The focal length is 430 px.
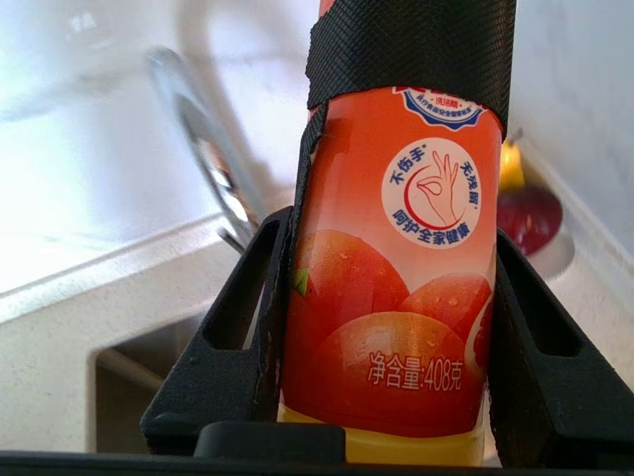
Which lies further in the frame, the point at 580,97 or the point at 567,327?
the point at 580,97

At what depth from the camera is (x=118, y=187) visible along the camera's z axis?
1.527 feet

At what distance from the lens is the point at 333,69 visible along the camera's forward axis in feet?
0.347

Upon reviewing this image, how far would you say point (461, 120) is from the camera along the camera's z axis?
9.8cm

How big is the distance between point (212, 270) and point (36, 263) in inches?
7.80

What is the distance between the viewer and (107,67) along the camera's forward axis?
0.361m

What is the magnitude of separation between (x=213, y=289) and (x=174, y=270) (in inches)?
2.56

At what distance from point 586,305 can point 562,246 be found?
7.5 cm

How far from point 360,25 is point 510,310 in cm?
7.4

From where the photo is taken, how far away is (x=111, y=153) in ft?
1.410

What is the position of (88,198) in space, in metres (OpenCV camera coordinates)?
(-0.238, -0.042, 0.464)

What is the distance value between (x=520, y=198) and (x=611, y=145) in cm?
9.9

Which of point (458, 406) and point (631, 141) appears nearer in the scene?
point (458, 406)

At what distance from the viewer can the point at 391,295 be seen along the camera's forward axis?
0.090m

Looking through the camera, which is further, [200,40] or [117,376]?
[117,376]

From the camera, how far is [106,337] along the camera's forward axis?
1.767 feet

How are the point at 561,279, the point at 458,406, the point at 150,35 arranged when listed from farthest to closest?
1. the point at 561,279
2. the point at 150,35
3. the point at 458,406

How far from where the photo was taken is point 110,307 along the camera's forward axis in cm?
56.1

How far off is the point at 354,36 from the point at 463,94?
29 mm

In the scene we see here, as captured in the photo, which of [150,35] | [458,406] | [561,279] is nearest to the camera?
[458,406]

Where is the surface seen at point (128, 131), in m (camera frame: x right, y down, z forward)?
(-0.177, -0.100, 0.417)

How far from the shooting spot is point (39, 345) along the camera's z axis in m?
0.547

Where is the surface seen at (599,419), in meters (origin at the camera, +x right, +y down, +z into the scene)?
(0.049, 0.031, 0.071)
